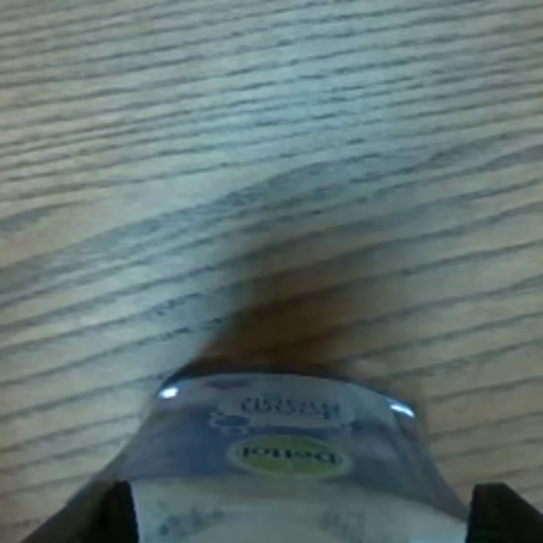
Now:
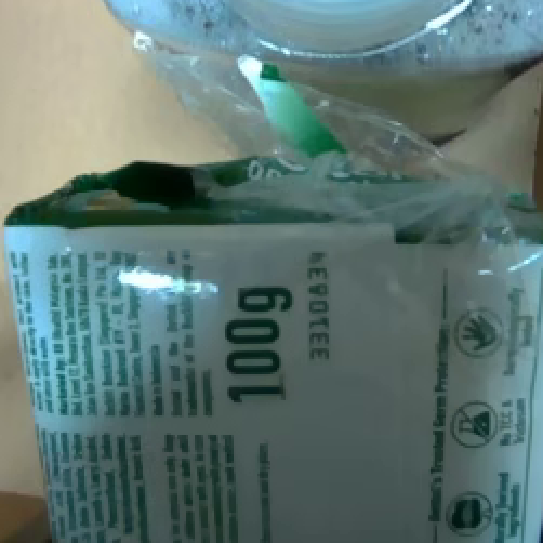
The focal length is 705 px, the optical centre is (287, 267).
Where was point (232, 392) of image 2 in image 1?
moved
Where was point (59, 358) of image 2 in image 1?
out of view
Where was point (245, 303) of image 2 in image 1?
moved
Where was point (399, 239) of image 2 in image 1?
moved
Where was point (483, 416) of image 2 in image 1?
moved
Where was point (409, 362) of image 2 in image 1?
moved
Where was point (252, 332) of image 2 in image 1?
moved
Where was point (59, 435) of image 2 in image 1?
moved
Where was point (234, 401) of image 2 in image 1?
moved
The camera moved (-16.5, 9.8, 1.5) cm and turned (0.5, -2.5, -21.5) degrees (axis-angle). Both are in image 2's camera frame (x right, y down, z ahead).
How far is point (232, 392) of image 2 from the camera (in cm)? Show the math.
Match in image 1: it moved, so can't triangulate
Depth: about 6.5 cm
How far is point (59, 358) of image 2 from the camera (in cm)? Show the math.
Match in image 1: out of view, so can't triangulate
Depth: about 6.5 cm
